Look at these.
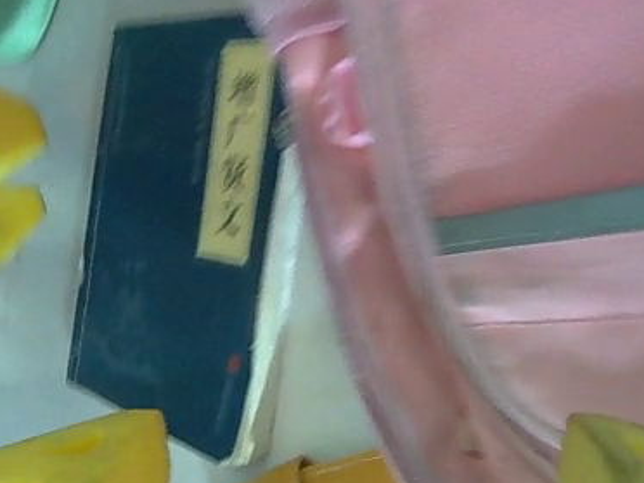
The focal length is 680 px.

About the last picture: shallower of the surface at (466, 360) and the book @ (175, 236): the surface at (466, 360)
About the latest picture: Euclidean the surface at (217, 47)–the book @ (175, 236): 86 mm
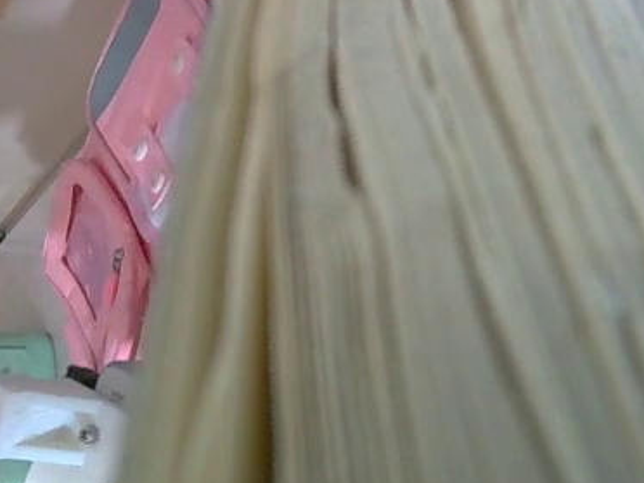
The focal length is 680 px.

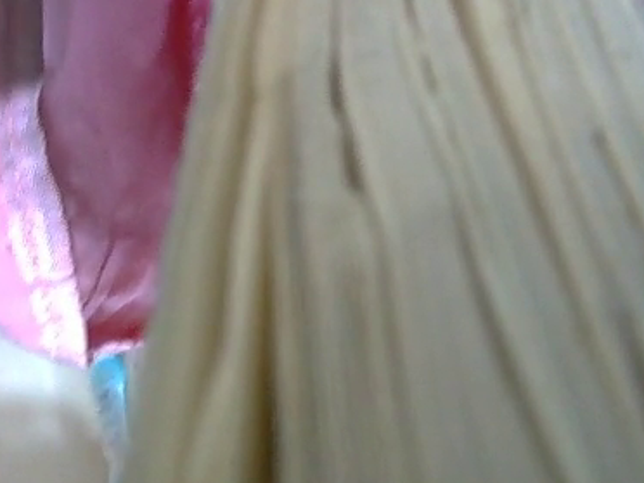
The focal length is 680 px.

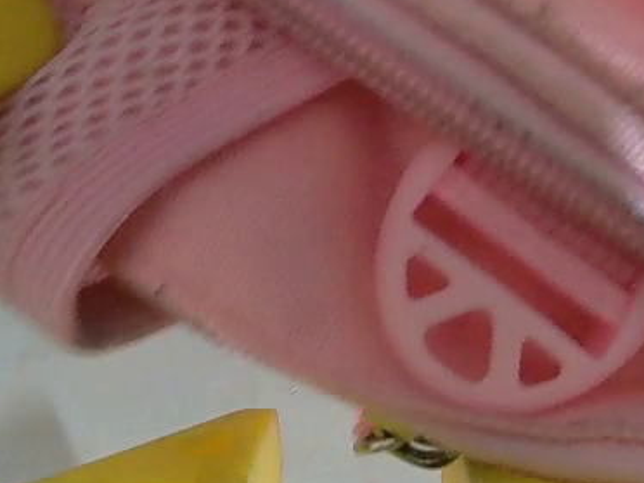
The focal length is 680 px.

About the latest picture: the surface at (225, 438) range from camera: 84 mm
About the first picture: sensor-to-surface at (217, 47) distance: 297 mm
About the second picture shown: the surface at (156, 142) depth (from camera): 399 mm
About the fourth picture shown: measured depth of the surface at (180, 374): 191 mm
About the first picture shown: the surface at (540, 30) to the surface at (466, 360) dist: 81 mm
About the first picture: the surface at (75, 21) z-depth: 378 mm
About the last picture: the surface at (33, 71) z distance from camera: 83 mm
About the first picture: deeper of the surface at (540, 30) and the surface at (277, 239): the surface at (277, 239)
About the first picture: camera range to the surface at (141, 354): 319 mm
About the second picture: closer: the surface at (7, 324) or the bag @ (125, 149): the bag @ (125, 149)
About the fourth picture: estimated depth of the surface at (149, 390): 193 mm
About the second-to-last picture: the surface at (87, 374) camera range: 790 mm
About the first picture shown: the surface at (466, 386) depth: 200 mm
